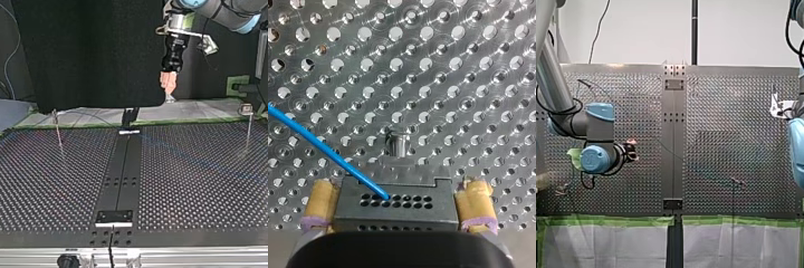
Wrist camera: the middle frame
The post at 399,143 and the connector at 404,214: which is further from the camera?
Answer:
post
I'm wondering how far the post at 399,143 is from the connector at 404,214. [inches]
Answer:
4.9
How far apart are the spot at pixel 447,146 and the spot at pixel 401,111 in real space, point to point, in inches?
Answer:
1.9
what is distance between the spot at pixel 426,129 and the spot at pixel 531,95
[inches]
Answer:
3.1
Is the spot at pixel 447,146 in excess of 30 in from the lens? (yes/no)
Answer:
No.
